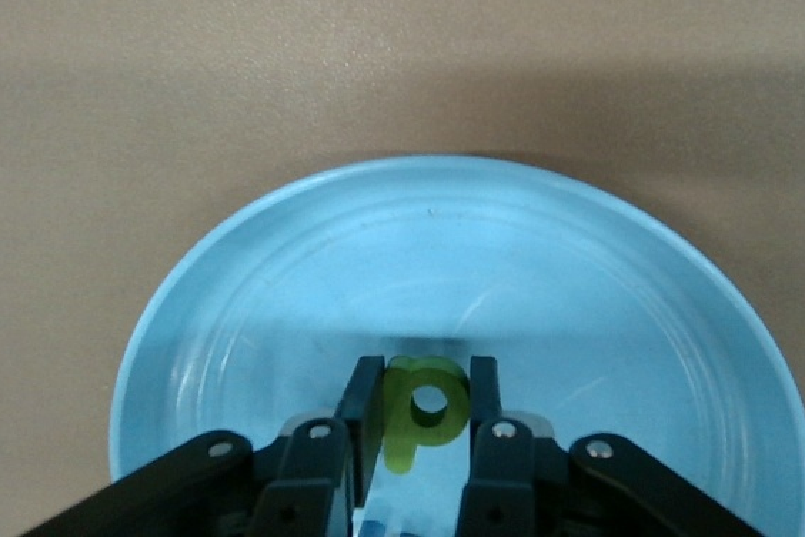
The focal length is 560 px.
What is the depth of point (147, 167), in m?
0.173
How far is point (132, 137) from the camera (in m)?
0.172
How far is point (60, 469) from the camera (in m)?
0.199
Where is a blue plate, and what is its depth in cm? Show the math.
Location: (457, 257)
Edge pixels: (148, 304), (782, 360)
Size in the image = √((782 − 148)² + (360 − 304)²) = 636 px
Physical size ≈ 17.0 cm
Depth = focal length × physical size ÷ size in the image = 560 × 17.0 ÷ 636 = 15.0 cm
